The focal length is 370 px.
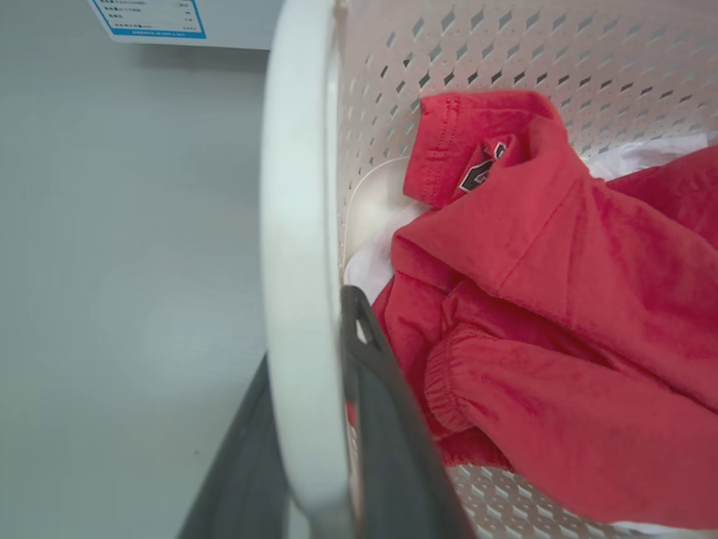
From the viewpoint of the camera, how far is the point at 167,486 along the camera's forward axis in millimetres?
183

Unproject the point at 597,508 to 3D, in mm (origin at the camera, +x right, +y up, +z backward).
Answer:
(88, -88, -133)

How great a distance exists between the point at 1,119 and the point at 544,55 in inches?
12.01

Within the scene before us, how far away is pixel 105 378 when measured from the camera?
189mm

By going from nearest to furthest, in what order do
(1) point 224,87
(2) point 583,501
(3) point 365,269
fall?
1. (2) point 583,501
2. (3) point 365,269
3. (1) point 224,87

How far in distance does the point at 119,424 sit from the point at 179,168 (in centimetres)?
15.7

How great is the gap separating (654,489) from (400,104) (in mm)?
187

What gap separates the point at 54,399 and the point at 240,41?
24.1 centimetres

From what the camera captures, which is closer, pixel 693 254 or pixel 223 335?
pixel 693 254

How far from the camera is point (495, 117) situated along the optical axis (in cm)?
17.7

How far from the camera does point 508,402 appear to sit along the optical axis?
141 millimetres

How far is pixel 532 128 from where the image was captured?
0.172 metres

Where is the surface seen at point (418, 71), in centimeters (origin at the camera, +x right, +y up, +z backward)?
(2.6, 8.6, -16.3)

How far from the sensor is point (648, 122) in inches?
8.22

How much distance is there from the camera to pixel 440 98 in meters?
0.178

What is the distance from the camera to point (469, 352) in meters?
0.154

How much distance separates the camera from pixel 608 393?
0.138 m

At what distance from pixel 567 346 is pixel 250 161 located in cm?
20.1

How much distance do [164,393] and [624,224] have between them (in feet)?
0.773

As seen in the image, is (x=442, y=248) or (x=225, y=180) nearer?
(x=442, y=248)

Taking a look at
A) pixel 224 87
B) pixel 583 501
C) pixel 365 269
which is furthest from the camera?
pixel 224 87

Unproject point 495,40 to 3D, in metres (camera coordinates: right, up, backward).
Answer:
(0.057, 0.095, -0.158)

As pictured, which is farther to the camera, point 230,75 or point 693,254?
point 230,75
